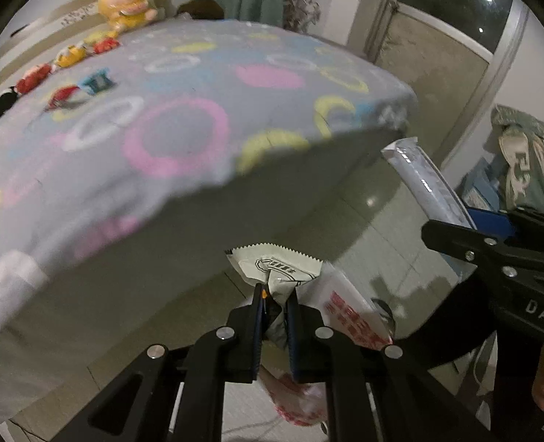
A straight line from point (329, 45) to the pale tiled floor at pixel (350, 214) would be 0.61 m long.
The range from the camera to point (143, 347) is 0.42 m.
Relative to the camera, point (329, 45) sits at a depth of 0.57 m.
